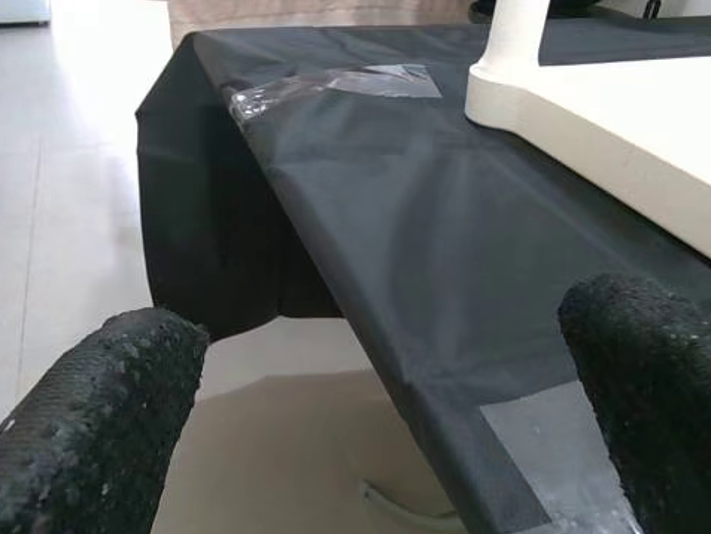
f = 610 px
Input: The surface at 435,455 or the surface at 522,23, which one's closer?
A. the surface at 522,23
B. the surface at 435,455
Output: B.
Input: What's the camera depth reading for the surface at 459,175?
A. 9.8 inches
B. 15.0 inches
C. 22.9 inches
Output: B.
Input: What's the distance from my viewpoint to the surface at 368,126?
A. 79.9 inches
B. 8.1 inches
C. 37.2 inches
D. 17.3 inches
Output: D.
Input: Can you tell how far the surface at 242,281 is from the camera?
A. 33.1 inches
B. 16.7 inches
C. 130.9 inches
D. 65.8 inches
Output: A.
Input: distance from camera to the surface at 580,132?
A. 15.2 inches
B. 8.4 inches
Output: A.
